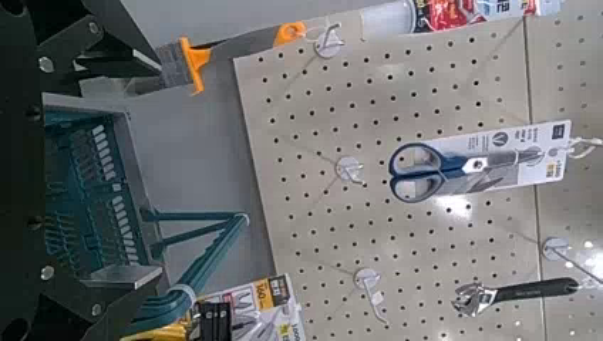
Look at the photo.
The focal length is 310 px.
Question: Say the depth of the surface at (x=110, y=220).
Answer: 14.2 in

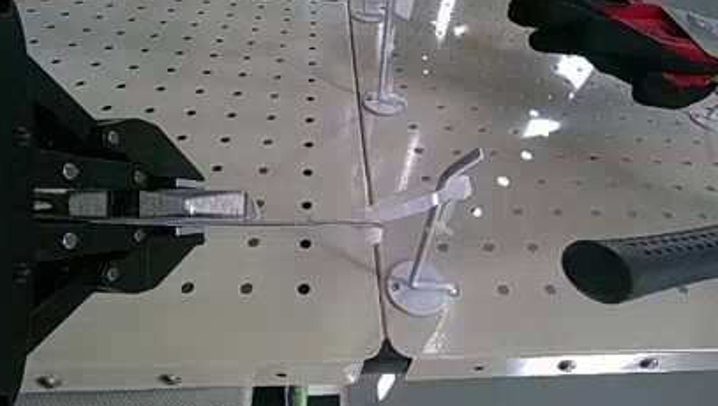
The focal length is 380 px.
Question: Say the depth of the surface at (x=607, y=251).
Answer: 4.4 in

